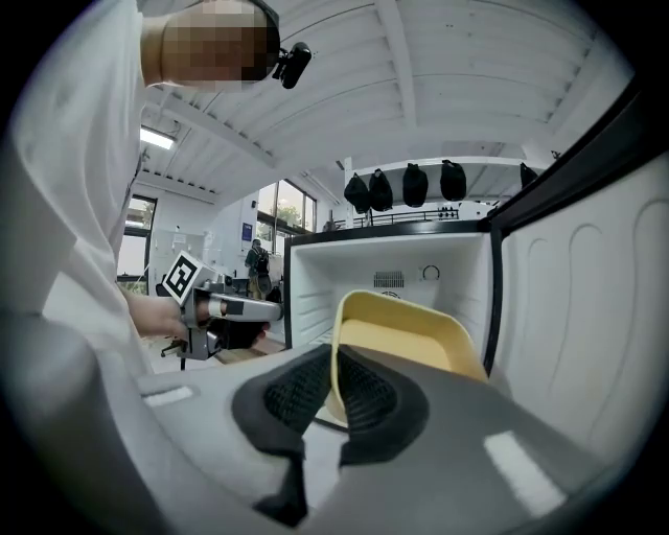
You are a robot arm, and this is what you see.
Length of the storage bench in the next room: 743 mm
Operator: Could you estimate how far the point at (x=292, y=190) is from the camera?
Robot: The point at (x=292, y=190) sits about 5.67 meters away.
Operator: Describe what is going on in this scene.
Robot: A gripper with black fingertips is holding the edge of a yellow tray in front of an open, white-lined fridge. A person in white stands on the left, holding another device with a black-and-white marker on it. Behind them is a bright room with windows, and several black bags hang in a row.
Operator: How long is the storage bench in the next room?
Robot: The storage bench in the next room is 743 mm long.
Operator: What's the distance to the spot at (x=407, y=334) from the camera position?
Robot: 0.16 meters from the camera.
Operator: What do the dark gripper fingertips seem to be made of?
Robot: They seem to be made of a black, textured rubber-like material.
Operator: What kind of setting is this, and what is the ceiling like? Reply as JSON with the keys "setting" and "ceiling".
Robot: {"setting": "indoor workspace or lab", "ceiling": "white, ribbed panels with beams"}
